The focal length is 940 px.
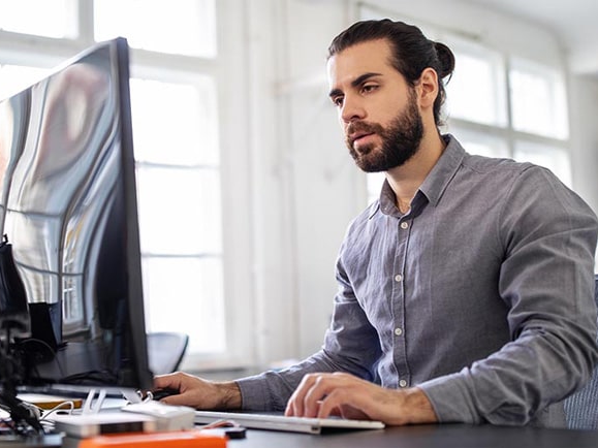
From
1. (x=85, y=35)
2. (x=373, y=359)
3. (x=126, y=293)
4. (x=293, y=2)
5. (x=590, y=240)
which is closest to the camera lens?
(x=126, y=293)

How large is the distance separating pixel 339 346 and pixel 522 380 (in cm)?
56

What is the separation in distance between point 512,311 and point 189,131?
12.0ft

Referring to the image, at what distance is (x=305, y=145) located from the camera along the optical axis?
511cm

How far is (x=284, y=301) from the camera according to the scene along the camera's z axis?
16.2 ft

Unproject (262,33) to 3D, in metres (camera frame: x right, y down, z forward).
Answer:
(-0.19, -1.01, 4.97)

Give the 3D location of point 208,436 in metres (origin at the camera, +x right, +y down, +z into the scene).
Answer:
(-0.09, 0.20, 0.90)

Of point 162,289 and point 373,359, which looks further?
point 162,289

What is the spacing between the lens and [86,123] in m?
1.02

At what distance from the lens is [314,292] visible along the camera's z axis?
5055mm

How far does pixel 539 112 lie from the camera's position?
708 centimetres

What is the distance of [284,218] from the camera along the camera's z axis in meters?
4.94

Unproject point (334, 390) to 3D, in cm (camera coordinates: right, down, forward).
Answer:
(4, 19, 107)

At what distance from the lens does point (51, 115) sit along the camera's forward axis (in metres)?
1.10

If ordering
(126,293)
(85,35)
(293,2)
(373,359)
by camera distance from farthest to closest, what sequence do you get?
(293,2) > (85,35) > (373,359) > (126,293)

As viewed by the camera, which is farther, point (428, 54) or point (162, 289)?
point (162, 289)

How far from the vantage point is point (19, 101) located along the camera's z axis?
1.19 metres

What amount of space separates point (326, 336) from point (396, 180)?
0.31 m

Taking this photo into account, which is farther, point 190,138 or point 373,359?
point 190,138

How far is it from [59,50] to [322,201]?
1657mm

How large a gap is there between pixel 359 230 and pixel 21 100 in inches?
28.7

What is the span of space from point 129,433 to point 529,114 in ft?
20.9

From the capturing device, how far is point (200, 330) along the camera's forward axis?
4.75 m
